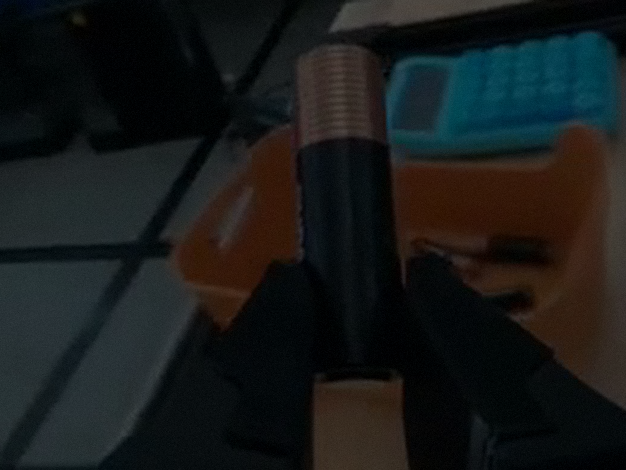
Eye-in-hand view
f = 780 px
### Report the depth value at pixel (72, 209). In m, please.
About 2.36 m.

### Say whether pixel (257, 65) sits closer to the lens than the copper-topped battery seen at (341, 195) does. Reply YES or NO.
NO

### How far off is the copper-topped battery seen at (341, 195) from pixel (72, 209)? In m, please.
It's about 2.37 m.

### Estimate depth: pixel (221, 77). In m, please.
Around 2.59 m.

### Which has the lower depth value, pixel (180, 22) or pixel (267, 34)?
Going with pixel (180, 22).

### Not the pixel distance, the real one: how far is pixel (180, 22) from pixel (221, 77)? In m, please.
Somewhere around 0.29 m.

